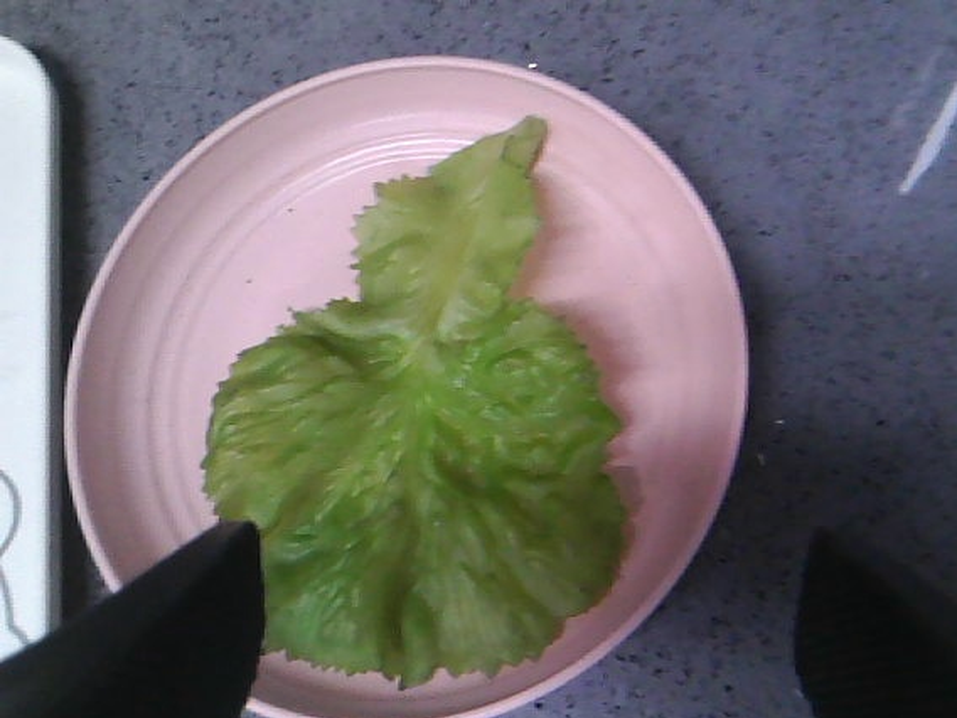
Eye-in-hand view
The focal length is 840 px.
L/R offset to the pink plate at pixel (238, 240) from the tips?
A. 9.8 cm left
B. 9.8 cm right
A
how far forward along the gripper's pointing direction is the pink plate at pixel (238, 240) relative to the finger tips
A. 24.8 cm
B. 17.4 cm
B
